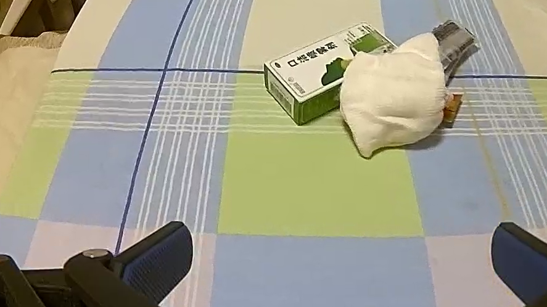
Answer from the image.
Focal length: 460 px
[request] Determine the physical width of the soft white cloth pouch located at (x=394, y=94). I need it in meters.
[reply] Approximately 0.086m.
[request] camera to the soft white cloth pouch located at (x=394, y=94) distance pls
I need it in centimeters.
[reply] It's about 36.0cm away.
